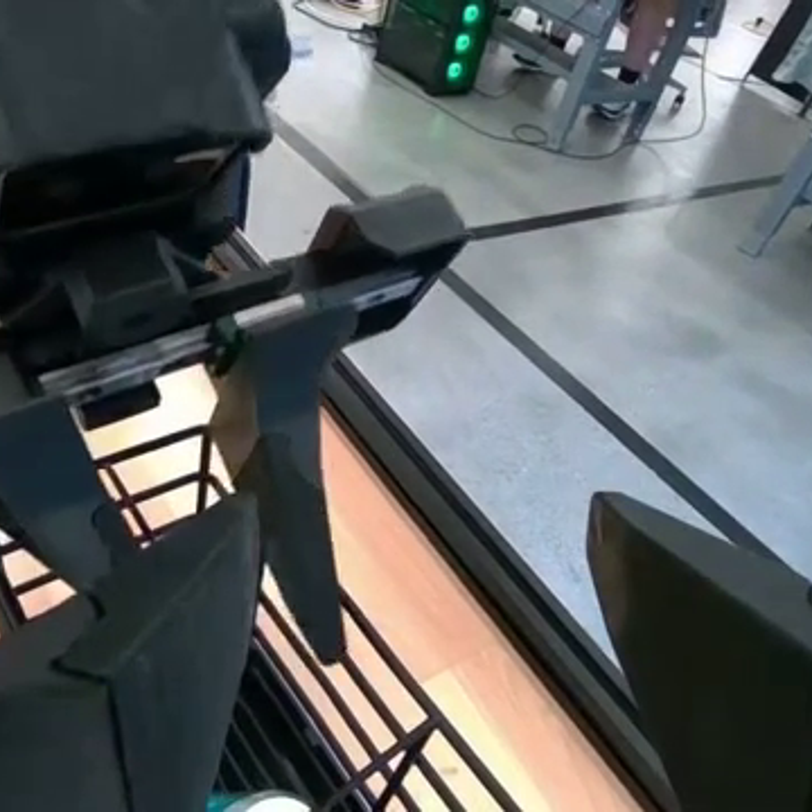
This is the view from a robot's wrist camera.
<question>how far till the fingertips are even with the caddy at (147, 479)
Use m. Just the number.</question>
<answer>0.203</answer>
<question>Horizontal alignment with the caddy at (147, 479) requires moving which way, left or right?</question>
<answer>left</answer>
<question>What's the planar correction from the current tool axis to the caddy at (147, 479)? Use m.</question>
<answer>left: 0.110, down: 0.095</answer>
